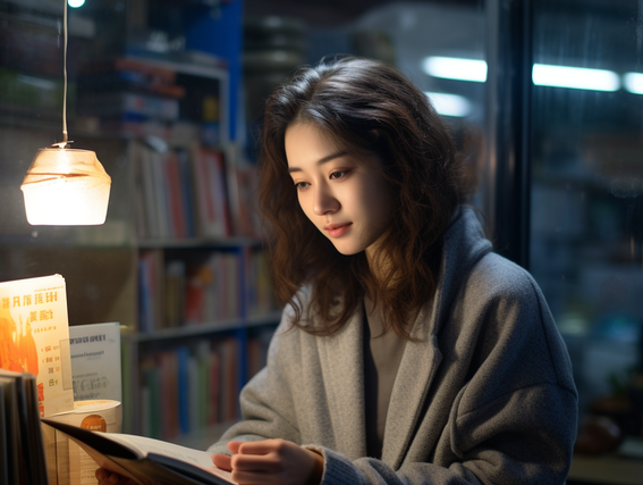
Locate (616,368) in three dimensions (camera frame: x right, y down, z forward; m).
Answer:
(0.95, 0.41, 2.12)

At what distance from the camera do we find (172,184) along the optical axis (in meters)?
2.81

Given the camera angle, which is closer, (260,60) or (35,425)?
(35,425)

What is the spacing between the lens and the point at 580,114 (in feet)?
5.74

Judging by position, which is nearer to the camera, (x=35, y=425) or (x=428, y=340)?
(x=35, y=425)

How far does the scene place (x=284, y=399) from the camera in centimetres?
136

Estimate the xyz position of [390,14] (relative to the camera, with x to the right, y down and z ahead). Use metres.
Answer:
(0.42, -1.37, 3.98)

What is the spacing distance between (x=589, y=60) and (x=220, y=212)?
1820mm

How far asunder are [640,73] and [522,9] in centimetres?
60

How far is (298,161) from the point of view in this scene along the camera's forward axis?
1.16 meters

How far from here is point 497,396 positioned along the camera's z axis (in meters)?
1.08

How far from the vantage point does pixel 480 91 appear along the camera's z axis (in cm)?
230

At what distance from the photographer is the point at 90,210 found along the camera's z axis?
1.09 metres

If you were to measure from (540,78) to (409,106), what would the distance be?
0.81 metres

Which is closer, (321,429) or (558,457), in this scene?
(558,457)

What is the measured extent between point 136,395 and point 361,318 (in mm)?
879

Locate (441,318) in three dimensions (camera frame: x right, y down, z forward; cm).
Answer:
(21, 13, 116)

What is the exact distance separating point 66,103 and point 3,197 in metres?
0.22

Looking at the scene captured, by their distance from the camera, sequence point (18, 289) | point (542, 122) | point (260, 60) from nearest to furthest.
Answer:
point (18, 289)
point (542, 122)
point (260, 60)

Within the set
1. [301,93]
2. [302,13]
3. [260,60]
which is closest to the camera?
[301,93]

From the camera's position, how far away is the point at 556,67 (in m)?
1.76

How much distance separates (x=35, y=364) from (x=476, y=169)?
1409mm

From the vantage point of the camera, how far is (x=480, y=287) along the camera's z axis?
114 cm
